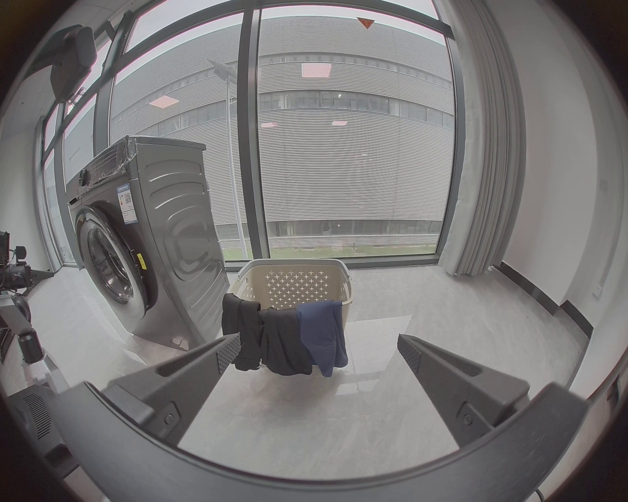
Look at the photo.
What distance is the basket located at (295, 281) from the camera at?
69.3 centimetres
From this vantage point, how far off is pixel (468, 194)?
85.0 centimetres
Along the viewing direction, how far away is pixel (199, 148)?
56.2 centimetres
Estimate depth: pixel (446, 152).
97.9 centimetres
Tell me the distance between the camera and pixel (384, 230).
123.6 centimetres
